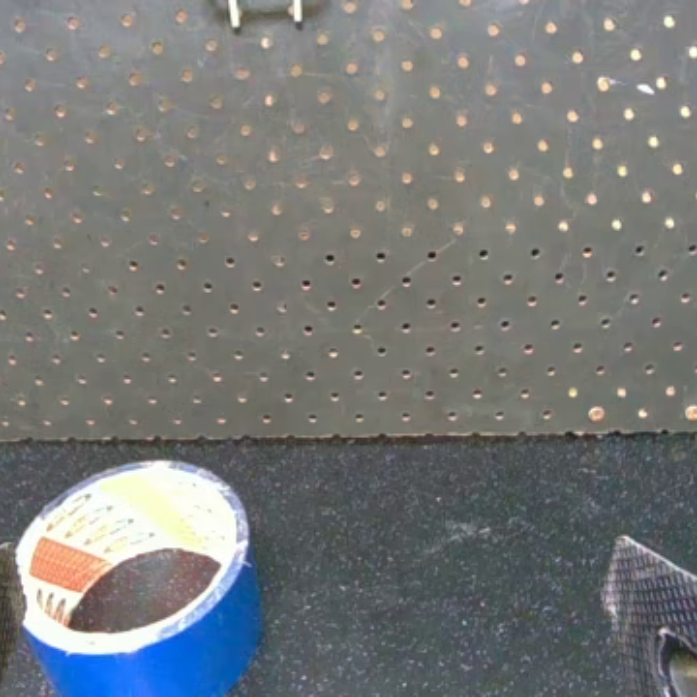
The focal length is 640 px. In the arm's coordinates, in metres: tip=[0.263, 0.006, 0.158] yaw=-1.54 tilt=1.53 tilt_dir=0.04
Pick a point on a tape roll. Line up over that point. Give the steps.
Tape roll: pixel (142, 577)
Going straight down, the gripper lands: below the image
Error right in the image ≈ -0.088 m
Error up in the image ≈ 0.123 m
Image right, in the arm's axes = (cos(yaw), sin(yaw)) = (cos(-1.54), sin(-1.54)) = (0.031, -1.000)
Image up, in the arm's axes = (-sin(yaw), cos(yaw)) = (1.000, 0.031)
Move = error right * image right + error up * image up = -0.088 * (0.031, -1.000) + 0.123 * (1.000, 0.031) = (0.120, 0.092) m
New position = tip + move = (0.263, 0.006) + (0.120, 0.092) = (0.383, 0.098) m
Distance to move = sqrt(0.120^2 + 0.092^2) = 0.151 m
Lined up already (within 0.02 m)? 0.151 >= 0.02, so no
